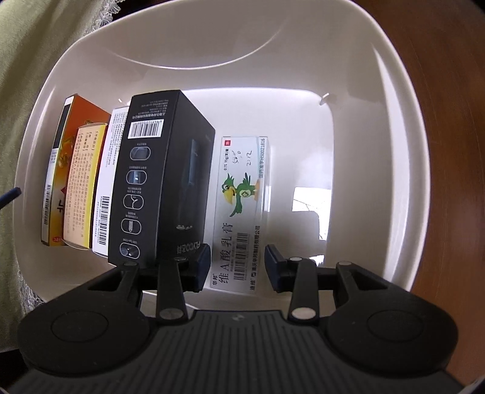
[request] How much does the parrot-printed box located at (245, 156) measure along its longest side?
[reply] approximately 6 inches
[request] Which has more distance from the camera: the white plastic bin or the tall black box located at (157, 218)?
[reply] the white plastic bin
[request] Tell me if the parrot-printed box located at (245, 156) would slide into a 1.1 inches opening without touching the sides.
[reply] nope
